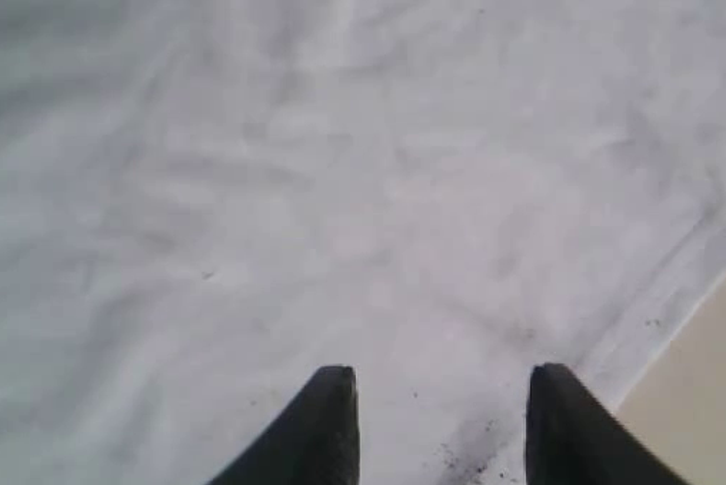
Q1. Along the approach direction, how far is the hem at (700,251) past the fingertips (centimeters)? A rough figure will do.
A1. About 14 centimeters along the axis.

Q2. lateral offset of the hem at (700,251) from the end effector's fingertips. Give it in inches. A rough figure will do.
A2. I'd say 4 inches right.

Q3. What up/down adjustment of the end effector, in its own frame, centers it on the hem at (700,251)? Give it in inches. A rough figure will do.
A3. The gripper should go 1 inch down.

